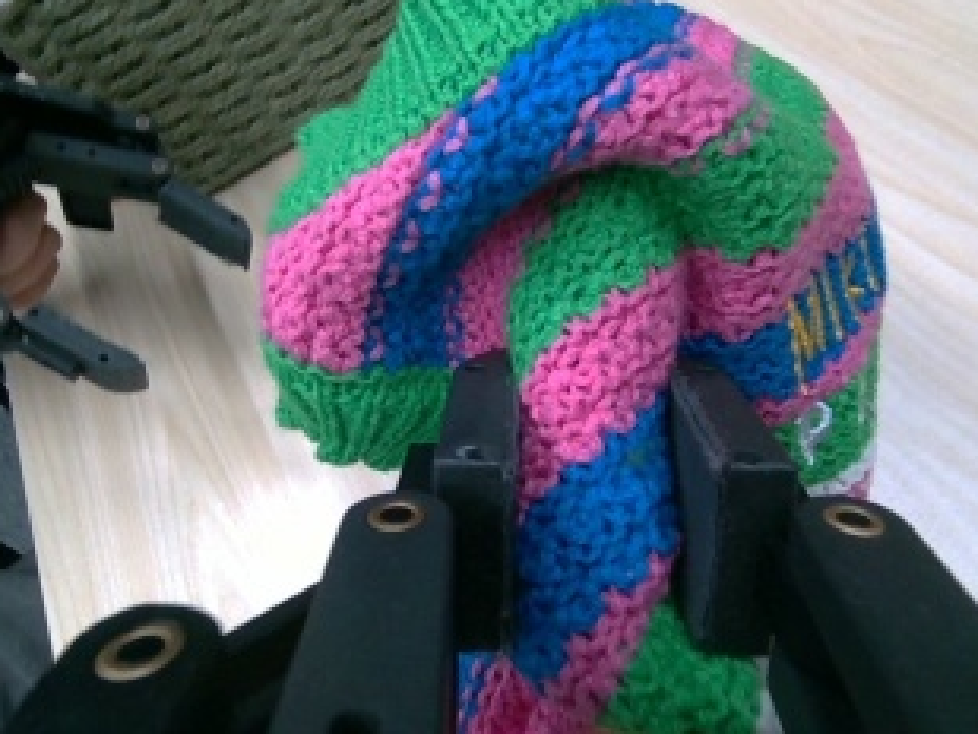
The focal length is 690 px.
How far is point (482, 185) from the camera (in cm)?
8.1
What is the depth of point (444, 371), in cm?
10.2
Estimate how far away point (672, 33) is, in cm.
8.0
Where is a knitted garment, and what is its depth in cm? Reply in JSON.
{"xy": [574, 200], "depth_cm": 8.9}
